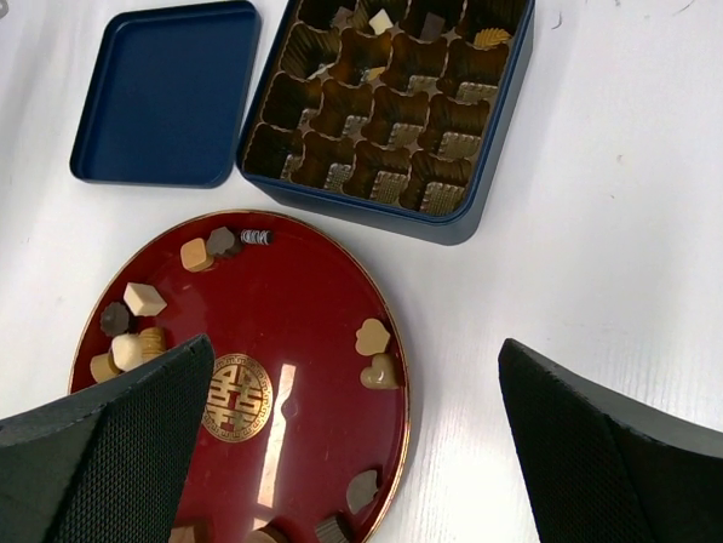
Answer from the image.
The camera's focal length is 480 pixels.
### If a marble started at the gold emblem at (237,398) and rolled straight toward the right edge of the photo, would it cross the photo's centre line?
Yes

### Right or left: which direction should I push the blue lid at (167,91) to widen its gap from the photo's centre line?
Left

### After turning the picture upside down, would the gold emblem at (237,398) end up nearer the bottom edge than the blue lid at (167,91)?
No

